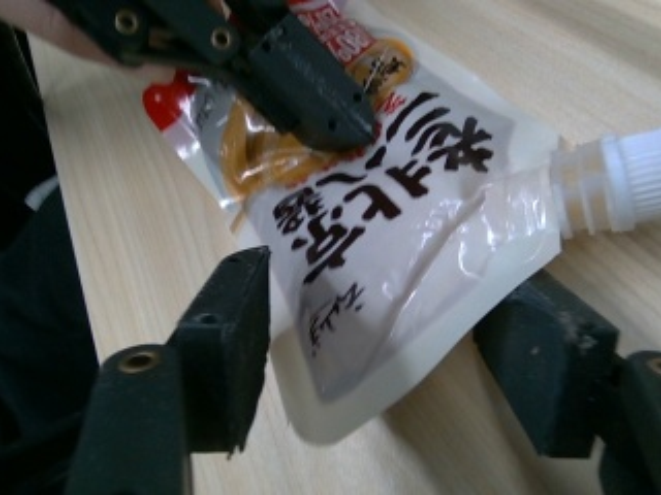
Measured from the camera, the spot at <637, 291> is 0.10 m away.
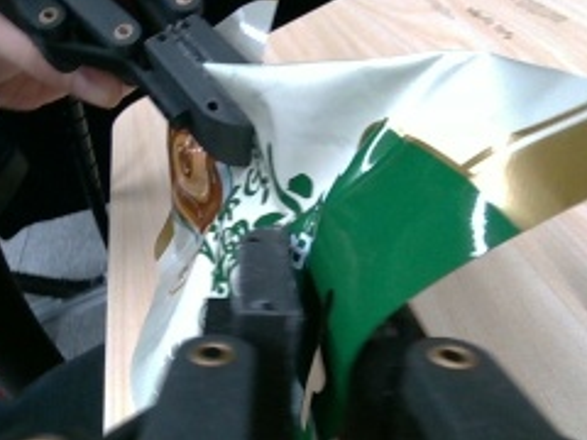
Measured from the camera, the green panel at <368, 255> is 0.08 m away.
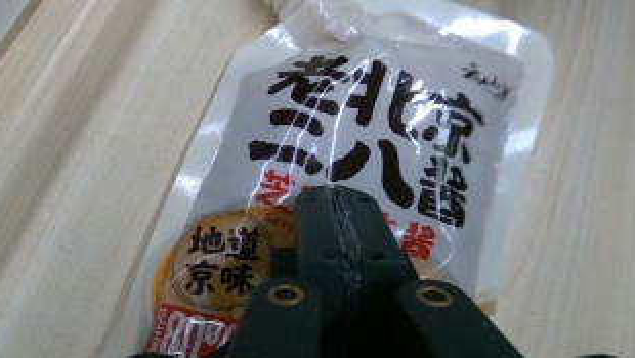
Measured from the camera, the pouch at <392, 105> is 0.12 m away.
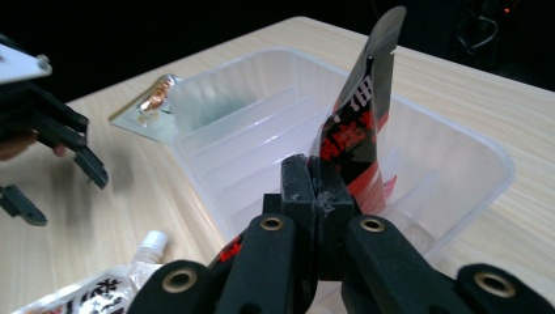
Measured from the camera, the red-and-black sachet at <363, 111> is 0.10 m away.
